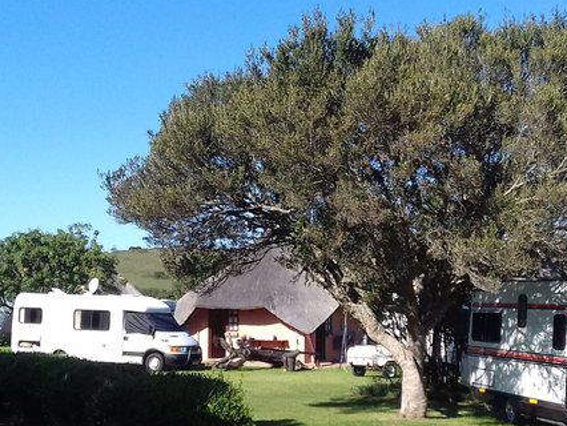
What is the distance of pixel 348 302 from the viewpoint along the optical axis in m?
17.5

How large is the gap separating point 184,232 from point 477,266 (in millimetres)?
5932

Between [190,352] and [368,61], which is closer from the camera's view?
[368,61]

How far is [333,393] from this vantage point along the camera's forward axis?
2308cm

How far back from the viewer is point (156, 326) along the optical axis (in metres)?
30.0

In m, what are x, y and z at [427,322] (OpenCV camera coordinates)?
(3.05, 2.32, 17.90)

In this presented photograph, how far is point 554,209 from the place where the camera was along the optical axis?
1389 cm

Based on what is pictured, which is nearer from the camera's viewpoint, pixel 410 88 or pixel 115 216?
pixel 410 88

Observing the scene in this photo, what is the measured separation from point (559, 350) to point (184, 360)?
16.2 m

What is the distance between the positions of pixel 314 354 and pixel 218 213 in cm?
1813

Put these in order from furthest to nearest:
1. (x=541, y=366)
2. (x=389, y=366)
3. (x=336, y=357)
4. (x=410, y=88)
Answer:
(x=336, y=357) > (x=389, y=366) > (x=541, y=366) > (x=410, y=88)

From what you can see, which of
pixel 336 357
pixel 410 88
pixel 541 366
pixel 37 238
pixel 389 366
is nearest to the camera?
pixel 410 88

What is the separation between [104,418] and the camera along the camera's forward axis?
460 inches

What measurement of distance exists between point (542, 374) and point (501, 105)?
5.43 metres

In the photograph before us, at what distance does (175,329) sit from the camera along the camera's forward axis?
30325 mm

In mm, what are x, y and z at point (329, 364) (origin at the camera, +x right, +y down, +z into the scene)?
(1882, 6183, 34628)

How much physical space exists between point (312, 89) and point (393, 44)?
1.62 metres

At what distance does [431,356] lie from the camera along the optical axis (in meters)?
23.1

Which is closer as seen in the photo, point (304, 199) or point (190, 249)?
point (304, 199)

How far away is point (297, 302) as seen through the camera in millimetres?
34450

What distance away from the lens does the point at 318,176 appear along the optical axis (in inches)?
582

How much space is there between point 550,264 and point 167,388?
805 cm

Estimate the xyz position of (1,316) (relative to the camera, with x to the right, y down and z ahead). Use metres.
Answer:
(-17.04, 6.25, 51.65)
